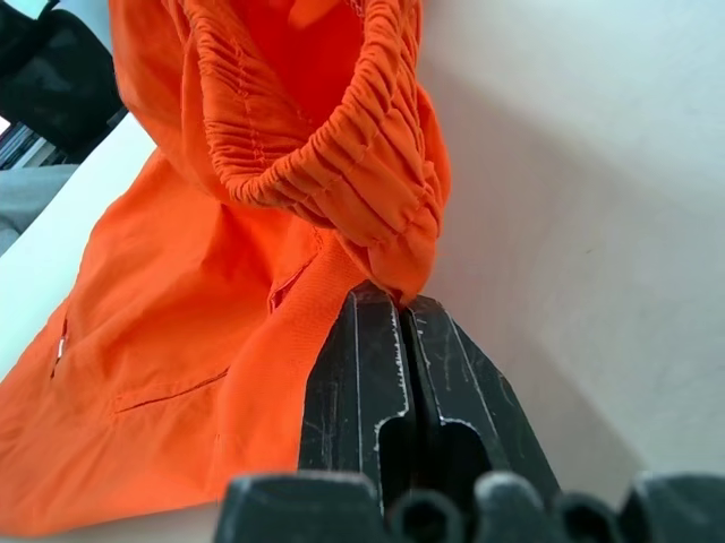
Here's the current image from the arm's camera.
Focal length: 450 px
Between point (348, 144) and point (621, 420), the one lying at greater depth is point (621, 420).
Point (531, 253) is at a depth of 4.4 inches.
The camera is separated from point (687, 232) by 3.7 inches.
